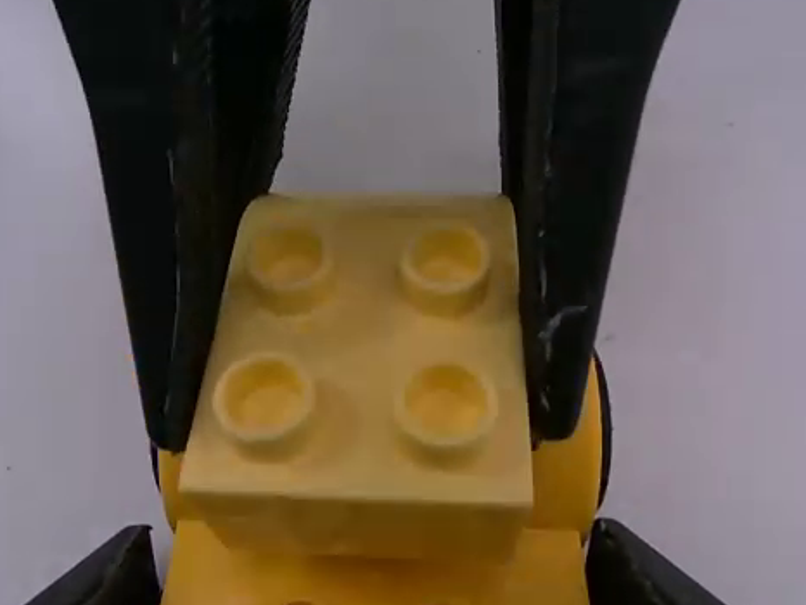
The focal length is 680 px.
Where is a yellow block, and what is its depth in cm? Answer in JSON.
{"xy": [360, 431], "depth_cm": 6.6}
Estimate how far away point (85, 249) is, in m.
0.144
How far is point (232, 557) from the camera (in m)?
0.083
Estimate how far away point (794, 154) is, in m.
0.161
